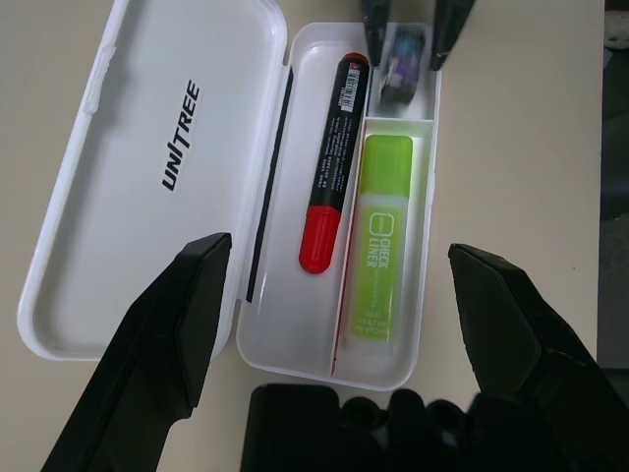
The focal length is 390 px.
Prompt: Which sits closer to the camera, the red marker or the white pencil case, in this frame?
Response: The white pencil case.

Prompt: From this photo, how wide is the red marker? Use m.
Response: About 0.017 m.

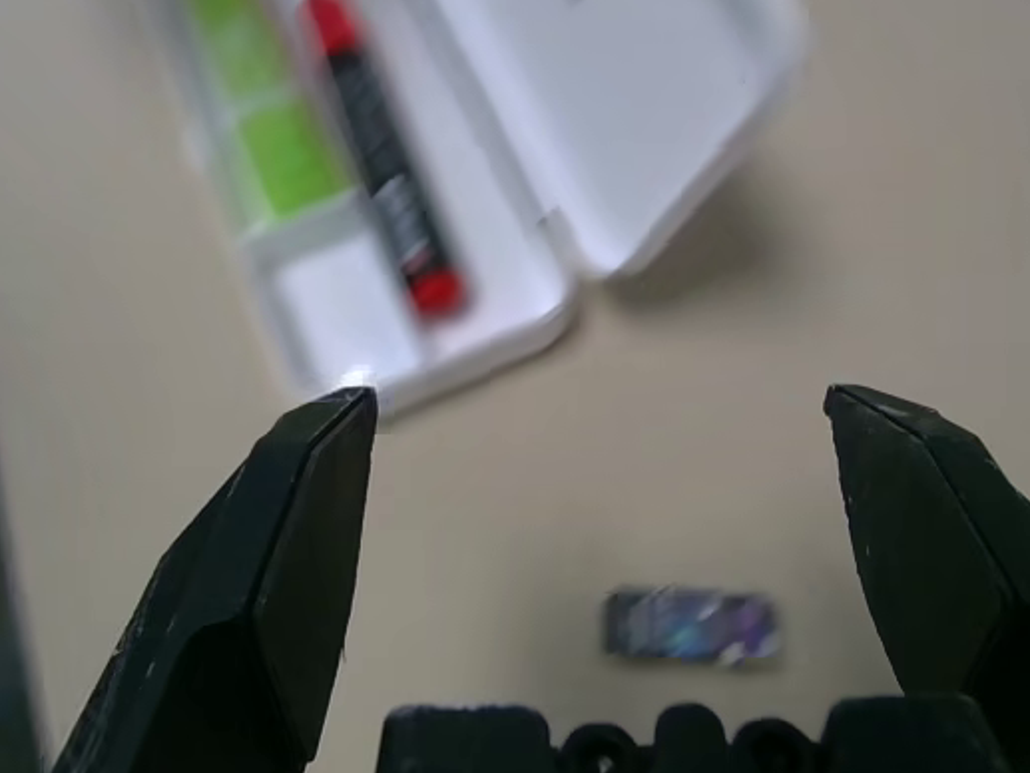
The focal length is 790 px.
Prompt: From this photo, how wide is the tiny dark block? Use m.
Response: About 0.019 m.

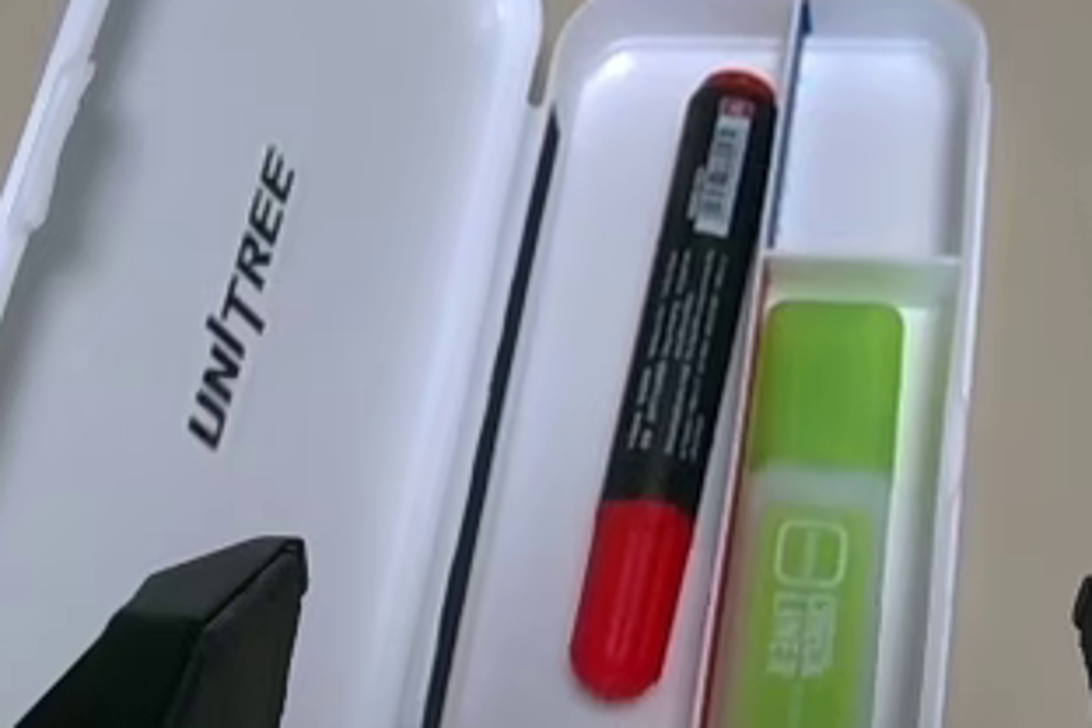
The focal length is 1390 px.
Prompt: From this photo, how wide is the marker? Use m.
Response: About 0.018 m.

